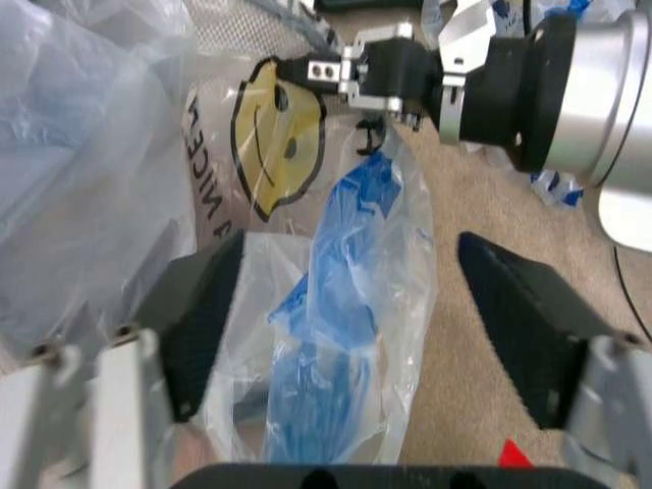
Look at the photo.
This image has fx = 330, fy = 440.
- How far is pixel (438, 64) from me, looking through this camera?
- roughly 20.3 cm
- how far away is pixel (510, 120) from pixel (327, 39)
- roughly 13.6 cm
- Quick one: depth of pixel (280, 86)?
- roughly 26.9 cm
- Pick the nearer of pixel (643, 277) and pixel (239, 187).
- pixel (239, 187)
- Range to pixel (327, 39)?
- roughly 25.0 cm
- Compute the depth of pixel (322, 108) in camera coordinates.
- roughly 25.5 cm
